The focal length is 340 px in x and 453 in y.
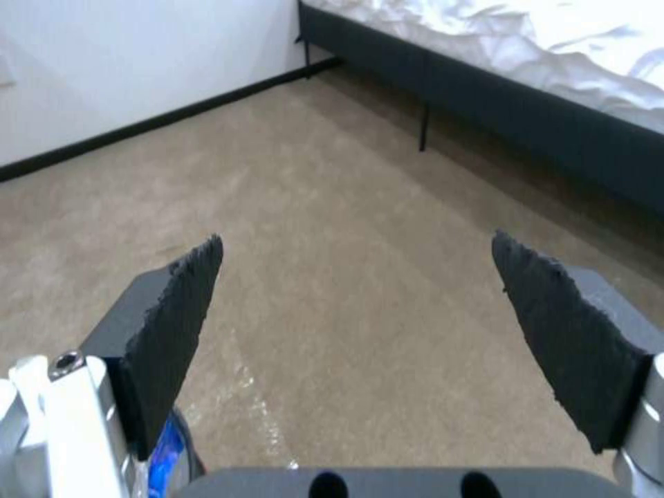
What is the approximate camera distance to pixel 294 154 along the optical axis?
155.9 cm

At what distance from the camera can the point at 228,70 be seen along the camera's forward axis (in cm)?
187.4

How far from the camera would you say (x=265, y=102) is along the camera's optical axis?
194.4 cm

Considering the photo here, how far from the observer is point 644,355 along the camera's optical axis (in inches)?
2.79

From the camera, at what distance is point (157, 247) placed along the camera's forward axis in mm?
1196

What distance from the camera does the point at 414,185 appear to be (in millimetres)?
1368

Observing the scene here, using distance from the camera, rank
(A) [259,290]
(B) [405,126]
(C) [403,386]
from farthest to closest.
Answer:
(B) [405,126]
(A) [259,290]
(C) [403,386]

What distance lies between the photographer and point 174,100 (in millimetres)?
1775

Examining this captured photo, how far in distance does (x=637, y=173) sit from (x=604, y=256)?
0.237 metres

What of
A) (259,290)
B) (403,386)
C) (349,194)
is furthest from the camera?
(349,194)

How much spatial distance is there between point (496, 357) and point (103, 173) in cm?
168.1

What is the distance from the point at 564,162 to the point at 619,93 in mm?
202

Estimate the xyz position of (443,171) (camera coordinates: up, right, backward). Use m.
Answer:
(0.243, 0.468, -1.414)

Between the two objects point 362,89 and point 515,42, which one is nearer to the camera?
point 515,42

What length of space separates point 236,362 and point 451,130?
1.293 metres

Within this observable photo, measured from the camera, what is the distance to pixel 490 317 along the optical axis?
949 millimetres

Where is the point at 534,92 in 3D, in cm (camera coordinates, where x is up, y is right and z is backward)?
(36.9, 64.0, -105.7)

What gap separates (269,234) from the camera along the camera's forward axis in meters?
1.213

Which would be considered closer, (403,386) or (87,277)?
(403,386)

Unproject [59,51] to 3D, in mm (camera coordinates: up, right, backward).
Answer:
(639, -1179, -1457)

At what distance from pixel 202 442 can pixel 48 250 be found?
92.0cm

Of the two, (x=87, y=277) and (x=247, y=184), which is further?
(x=247, y=184)

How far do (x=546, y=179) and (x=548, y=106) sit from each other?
0.376 metres
